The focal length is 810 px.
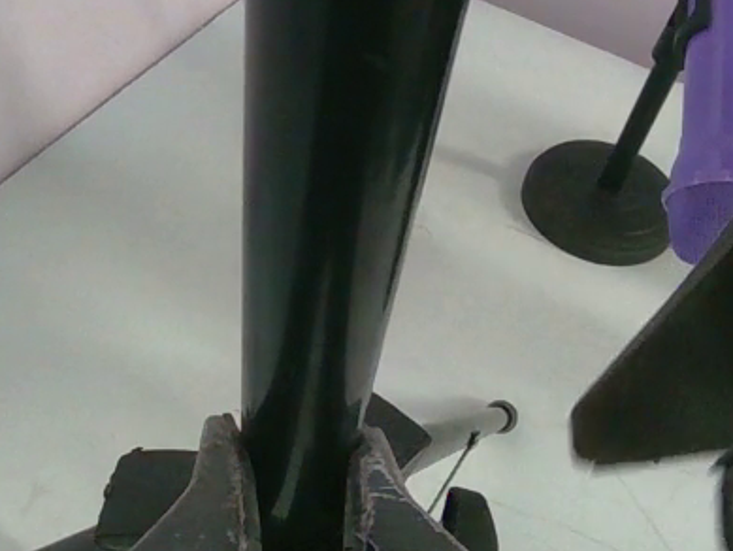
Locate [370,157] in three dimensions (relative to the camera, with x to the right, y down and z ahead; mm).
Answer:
(0, -10, 72)

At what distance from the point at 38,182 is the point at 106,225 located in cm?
6.1

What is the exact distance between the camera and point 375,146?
7.1 cm

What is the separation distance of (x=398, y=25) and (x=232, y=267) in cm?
46.3

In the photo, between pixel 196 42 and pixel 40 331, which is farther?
pixel 196 42

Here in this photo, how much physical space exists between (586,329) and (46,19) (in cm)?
39.7

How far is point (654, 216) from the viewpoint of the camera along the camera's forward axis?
58.0cm

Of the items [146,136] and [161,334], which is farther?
[146,136]

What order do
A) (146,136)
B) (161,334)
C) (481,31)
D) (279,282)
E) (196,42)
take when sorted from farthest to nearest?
(481,31) → (196,42) → (146,136) → (161,334) → (279,282)

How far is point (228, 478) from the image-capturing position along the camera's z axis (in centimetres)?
10.5

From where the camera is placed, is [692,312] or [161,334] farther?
[161,334]

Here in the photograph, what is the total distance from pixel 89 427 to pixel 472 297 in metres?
0.249

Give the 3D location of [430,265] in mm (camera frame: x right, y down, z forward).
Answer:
(41, -6, 541)

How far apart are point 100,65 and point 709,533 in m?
0.497

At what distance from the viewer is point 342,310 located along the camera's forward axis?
0.087m

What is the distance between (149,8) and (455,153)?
0.250 m

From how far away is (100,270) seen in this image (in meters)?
0.500

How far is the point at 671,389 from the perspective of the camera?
157mm

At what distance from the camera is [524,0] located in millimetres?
784

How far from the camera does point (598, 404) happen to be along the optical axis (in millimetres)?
159

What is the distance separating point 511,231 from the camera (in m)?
0.572

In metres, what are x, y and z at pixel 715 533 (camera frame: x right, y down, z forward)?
(0.191, 0.141, 0.441)

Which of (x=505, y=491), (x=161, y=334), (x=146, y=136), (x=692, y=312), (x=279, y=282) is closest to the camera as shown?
(x=279, y=282)
